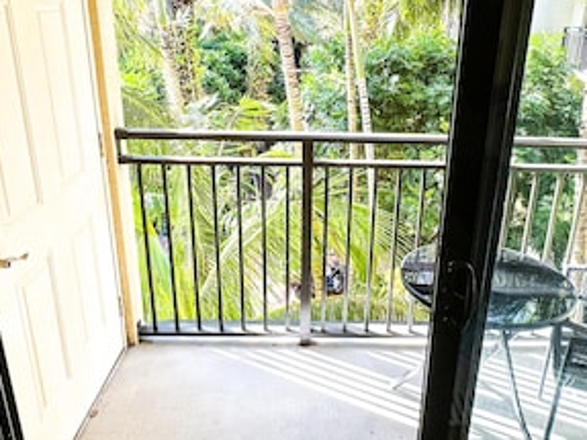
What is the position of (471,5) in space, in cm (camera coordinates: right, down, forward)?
(32, -39, 88)

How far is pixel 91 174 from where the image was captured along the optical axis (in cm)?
203

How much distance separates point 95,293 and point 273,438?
2.92ft

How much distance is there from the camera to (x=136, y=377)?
7.55 feet

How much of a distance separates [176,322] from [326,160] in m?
1.10

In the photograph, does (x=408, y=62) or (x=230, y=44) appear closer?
(x=408, y=62)

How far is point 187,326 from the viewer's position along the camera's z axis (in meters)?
2.65

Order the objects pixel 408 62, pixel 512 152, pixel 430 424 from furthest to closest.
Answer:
pixel 408 62 > pixel 430 424 > pixel 512 152

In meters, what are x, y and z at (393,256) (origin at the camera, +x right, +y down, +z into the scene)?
(0.52, 0.18, 2.60)

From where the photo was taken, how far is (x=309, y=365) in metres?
2.39

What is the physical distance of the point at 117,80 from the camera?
7.24 feet

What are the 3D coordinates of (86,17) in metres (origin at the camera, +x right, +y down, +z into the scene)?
(-0.77, -0.77, 1.94)

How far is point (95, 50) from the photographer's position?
6.58ft

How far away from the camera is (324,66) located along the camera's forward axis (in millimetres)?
5672

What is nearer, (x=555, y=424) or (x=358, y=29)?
(x=555, y=424)

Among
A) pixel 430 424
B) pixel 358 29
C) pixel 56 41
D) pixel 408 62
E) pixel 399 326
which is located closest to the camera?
pixel 430 424

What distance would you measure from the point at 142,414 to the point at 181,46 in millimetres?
4630

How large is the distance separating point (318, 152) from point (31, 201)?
1183mm

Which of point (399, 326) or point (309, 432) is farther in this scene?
point (399, 326)

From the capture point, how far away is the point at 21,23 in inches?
58.2

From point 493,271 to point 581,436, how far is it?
2.48 ft

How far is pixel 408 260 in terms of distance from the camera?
2001 mm

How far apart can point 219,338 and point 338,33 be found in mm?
3762
